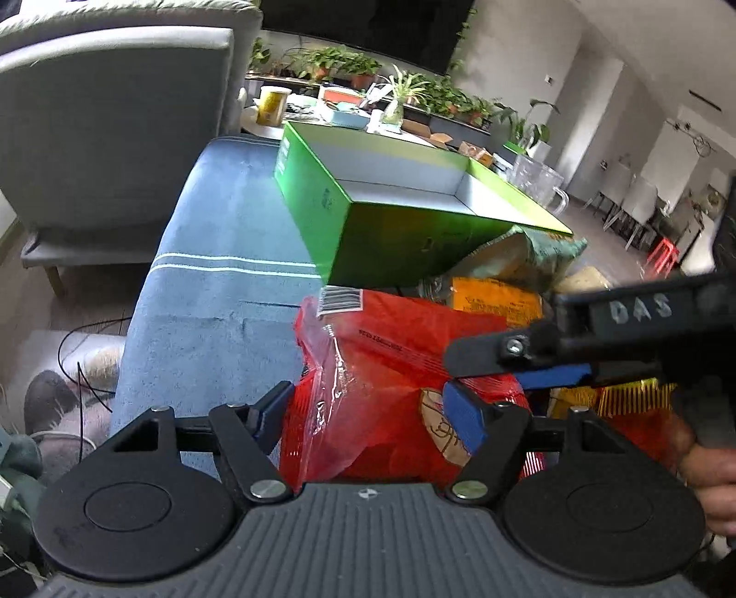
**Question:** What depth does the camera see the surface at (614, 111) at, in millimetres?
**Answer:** Somewhere near 3025mm.

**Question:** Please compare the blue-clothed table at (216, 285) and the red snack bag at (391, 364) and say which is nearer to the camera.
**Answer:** That would be the red snack bag.

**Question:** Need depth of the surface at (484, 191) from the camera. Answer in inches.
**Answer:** I'd say 17.4in.

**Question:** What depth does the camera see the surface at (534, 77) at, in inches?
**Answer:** The camera is 102.0in from the surface at (534, 77).

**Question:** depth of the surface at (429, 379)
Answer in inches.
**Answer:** The surface at (429, 379) sits about 5.5in away.

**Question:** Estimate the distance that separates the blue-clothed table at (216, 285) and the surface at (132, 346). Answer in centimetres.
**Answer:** Estimated: 7.2cm.

